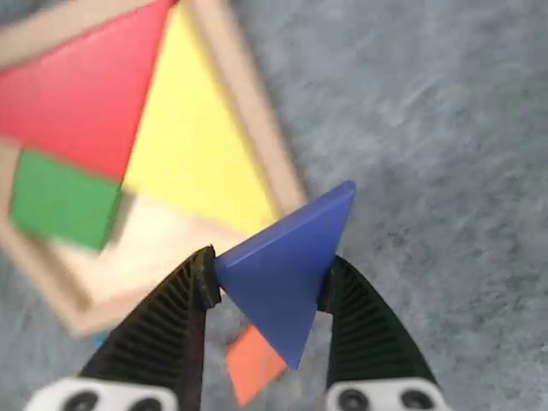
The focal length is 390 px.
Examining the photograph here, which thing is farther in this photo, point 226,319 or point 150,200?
point 226,319

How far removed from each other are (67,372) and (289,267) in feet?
0.50

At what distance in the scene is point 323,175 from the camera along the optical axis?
154 millimetres

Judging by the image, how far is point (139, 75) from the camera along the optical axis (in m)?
0.13

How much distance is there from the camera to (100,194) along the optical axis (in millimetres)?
146

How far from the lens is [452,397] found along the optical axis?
208 mm

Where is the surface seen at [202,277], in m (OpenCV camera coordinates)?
(-0.023, 0.020, 0.108)

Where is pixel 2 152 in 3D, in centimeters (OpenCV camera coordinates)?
(-10.2, -1.9, 14.0)

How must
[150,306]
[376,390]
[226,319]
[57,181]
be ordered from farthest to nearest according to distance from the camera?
[226,319], [57,181], [150,306], [376,390]

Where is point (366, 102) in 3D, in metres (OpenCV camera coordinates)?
(0.031, -0.038, 0.142)

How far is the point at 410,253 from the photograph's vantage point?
0.555 ft

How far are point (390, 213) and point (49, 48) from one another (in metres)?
0.14

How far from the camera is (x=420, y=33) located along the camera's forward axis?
0.13 metres

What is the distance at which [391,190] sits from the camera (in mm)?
157

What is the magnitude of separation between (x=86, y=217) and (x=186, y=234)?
0.04 meters

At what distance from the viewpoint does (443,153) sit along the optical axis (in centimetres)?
15.1

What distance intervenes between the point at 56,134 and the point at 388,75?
0.390ft

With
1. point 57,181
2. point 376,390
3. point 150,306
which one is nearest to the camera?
point 376,390

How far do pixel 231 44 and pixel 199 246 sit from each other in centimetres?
8.2

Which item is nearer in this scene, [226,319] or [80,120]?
[80,120]

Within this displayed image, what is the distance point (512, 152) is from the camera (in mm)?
151

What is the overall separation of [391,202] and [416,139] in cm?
2.7

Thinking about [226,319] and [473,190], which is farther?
[226,319]
